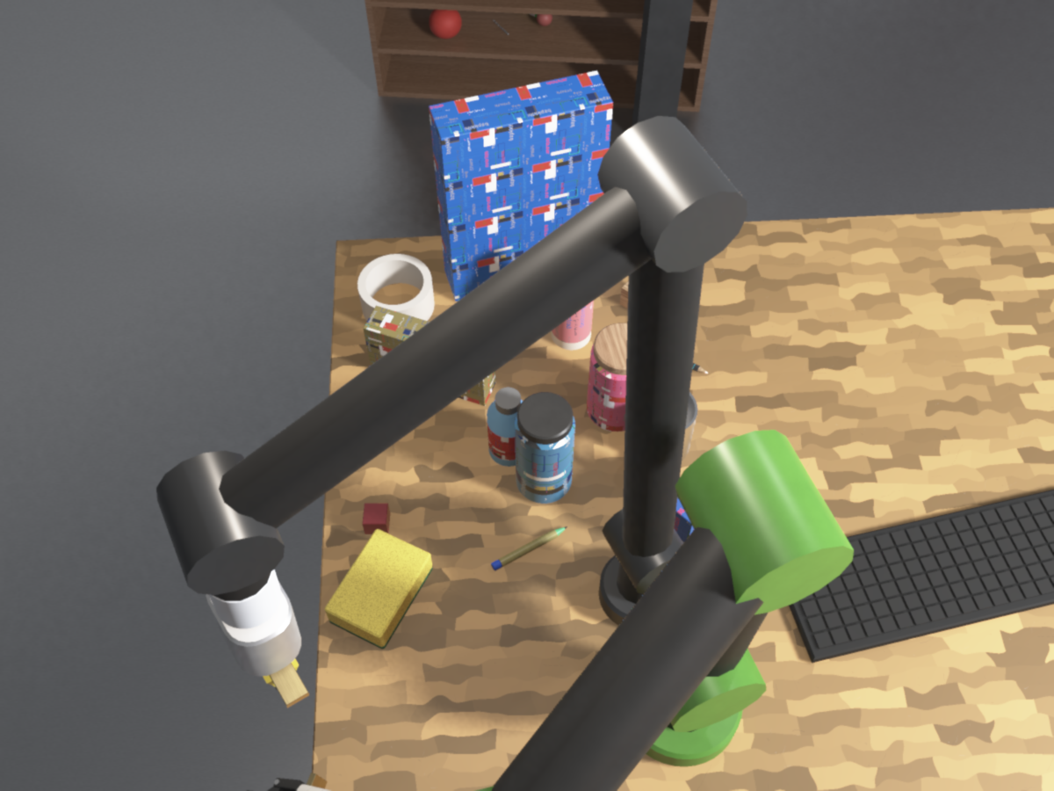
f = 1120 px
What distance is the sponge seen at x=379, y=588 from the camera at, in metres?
1.24
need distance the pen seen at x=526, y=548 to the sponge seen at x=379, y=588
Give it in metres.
0.18
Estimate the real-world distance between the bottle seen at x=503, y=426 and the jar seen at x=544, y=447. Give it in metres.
0.09
